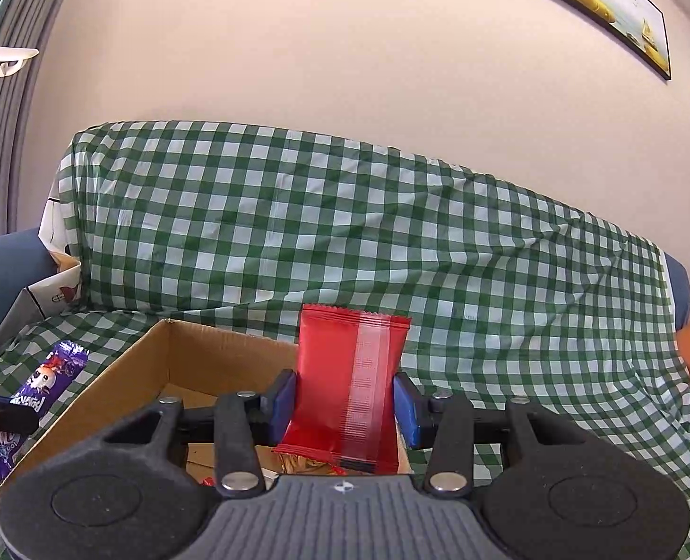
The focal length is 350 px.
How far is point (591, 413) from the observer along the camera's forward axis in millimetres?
588

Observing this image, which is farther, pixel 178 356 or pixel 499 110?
pixel 499 110

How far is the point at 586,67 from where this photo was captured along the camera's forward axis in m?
0.78

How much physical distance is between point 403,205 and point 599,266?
0.57 metres

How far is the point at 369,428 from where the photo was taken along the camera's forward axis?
12.6 centimetres

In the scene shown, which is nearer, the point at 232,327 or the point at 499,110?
the point at 232,327

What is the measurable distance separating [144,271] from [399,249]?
0.49 m

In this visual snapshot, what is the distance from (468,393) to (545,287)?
1.044ft

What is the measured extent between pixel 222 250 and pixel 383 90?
20.64 inches

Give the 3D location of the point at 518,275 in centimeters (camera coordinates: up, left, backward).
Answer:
(1.2, -38.3, -71.3)

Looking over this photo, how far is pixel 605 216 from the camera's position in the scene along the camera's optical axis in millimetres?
872

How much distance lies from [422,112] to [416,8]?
0.32 metres

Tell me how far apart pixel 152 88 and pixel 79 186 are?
33.1 cm

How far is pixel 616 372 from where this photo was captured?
687mm

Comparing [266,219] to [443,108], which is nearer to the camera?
[266,219]

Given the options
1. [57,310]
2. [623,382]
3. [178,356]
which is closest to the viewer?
[178,356]

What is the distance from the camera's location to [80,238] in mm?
568

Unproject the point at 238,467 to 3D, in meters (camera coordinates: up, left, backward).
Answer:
(-0.036, 0.021, -0.059)

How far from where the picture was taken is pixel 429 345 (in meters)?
0.69

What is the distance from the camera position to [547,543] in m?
0.04

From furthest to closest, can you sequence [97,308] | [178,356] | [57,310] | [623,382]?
1. [623,382]
2. [97,308]
3. [57,310]
4. [178,356]

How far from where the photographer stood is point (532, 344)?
704 millimetres

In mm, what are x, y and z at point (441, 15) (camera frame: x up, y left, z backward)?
(713, -255, -723)
